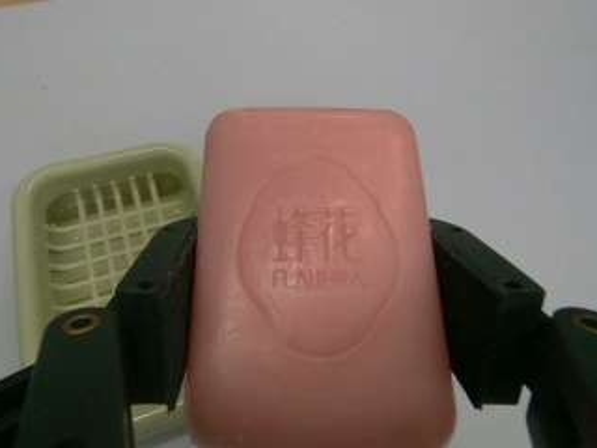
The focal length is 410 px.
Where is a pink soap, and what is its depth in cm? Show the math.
Position in the image: (319, 280)
Edges: (196, 278), (435, 278)
Apparent size = 435 - 196 = 239 px
True size ~ 4.7 cm
Depth = focal length * true size / apparent size = 410 * 4.7 / 239 = 8.1 cm
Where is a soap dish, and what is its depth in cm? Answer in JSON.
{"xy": [101, 234], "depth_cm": 18.8}
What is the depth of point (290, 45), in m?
0.291
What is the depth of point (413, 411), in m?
0.070
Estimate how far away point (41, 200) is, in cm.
18.1
